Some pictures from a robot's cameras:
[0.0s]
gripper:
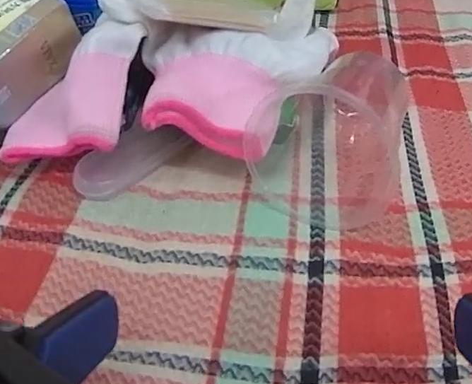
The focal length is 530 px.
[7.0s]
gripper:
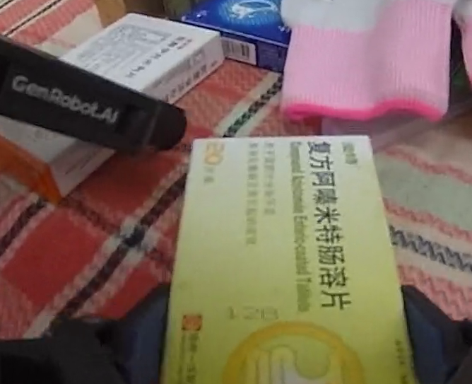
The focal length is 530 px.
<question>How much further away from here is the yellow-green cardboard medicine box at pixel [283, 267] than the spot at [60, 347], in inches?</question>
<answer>2.1 in</answer>
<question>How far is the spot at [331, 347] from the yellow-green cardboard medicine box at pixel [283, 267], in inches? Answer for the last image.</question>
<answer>1.0 in</answer>
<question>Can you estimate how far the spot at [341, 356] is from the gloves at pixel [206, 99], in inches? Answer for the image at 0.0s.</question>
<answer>5.2 in</answer>
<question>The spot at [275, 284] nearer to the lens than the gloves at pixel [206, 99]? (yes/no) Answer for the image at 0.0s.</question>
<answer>yes</answer>
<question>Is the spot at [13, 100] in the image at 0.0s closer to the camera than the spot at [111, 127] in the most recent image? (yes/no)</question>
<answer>no</answer>
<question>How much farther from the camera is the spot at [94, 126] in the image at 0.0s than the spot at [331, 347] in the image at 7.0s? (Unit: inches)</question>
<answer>4.7 in</answer>
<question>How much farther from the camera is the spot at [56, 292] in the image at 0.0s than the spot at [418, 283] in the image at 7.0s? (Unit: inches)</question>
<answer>1.7 in</answer>
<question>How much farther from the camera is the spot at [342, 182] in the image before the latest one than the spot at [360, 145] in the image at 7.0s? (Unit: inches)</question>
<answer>3.1 in</answer>
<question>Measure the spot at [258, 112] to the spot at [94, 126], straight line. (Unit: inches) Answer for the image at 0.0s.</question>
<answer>3.0 in</answer>
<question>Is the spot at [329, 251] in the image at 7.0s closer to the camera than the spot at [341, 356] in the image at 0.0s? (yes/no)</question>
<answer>yes</answer>
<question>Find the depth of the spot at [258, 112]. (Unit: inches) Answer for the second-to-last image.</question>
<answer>9.4 in</answer>
